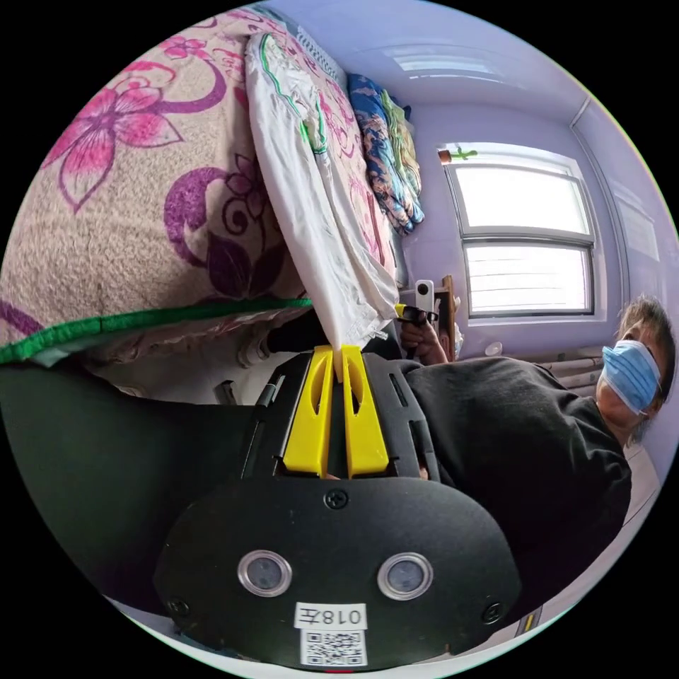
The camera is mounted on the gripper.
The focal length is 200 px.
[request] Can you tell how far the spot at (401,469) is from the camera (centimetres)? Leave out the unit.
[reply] 6
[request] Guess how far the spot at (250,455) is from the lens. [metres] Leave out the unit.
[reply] 0.06
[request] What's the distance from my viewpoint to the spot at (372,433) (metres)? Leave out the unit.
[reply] 0.07
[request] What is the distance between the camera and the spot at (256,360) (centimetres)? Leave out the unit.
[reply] 94
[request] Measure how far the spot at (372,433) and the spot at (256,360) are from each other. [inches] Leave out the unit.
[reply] 38
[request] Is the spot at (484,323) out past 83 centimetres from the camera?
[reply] Yes.
